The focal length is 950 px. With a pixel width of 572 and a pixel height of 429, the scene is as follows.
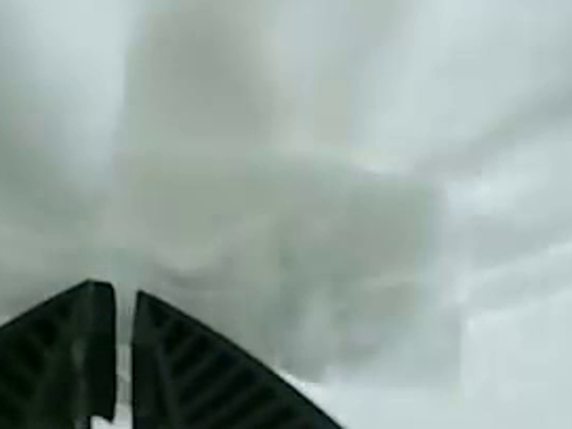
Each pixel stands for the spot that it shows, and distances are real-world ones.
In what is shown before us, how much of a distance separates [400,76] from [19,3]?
2.49 inches

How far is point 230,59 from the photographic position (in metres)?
0.156

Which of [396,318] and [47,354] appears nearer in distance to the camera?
[47,354]

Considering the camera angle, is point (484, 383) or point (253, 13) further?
point (484, 383)

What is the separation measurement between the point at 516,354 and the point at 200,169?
76 millimetres

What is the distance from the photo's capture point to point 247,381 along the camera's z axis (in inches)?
4.42

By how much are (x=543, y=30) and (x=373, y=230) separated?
4.7cm

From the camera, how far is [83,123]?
161mm

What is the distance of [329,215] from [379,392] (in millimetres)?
48

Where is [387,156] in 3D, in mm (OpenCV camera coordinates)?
(18, -10, 169)

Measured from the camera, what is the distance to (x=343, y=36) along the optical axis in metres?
0.154

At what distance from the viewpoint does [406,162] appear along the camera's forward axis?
17.0 cm

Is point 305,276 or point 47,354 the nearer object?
point 47,354

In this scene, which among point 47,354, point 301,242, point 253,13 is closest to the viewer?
point 47,354

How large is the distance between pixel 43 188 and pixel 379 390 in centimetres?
8.4

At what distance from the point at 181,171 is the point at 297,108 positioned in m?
0.024

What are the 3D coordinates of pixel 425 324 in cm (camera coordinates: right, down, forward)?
(2.7, 2.2, 19.3)

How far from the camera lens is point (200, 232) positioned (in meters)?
0.177

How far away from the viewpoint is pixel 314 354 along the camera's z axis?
198 millimetres

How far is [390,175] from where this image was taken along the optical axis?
0.561ft

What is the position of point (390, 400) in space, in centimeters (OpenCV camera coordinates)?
(2.2, 3.9, 20.6)

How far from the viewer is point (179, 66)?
0.514 ft

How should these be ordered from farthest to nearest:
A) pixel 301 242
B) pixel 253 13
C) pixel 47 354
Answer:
1. pixel 301 242
2. pixel 253 13
3. pixel 47 354
